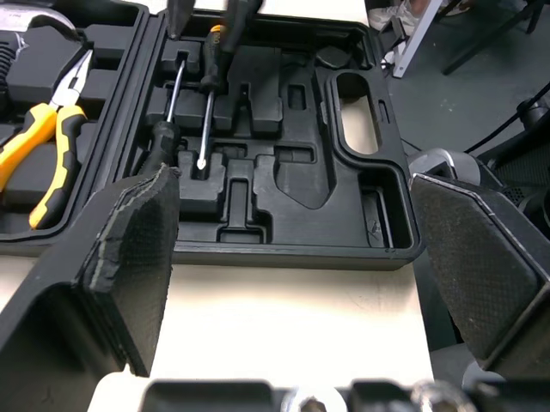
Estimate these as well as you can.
depth of pixel (167, 276) ... 8 cm
pixel (212, 212) or pixel (267, 121) nearer camera ... pixel (212, 212)
pixel (107, 155) camera distance ... 21 cm
